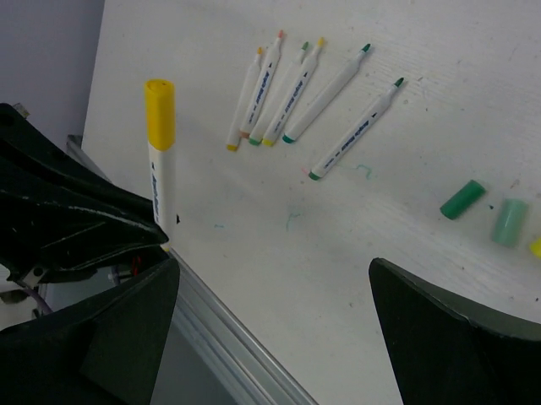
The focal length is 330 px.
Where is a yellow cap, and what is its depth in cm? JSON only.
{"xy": [158, 89], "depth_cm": 13.2}
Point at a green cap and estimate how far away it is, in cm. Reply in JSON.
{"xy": [472, 191], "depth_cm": 22.9}
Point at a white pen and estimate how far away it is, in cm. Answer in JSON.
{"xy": [374, 111], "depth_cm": 26.6}
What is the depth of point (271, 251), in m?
0.359
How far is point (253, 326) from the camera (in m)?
0.386
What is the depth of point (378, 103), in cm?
26.3
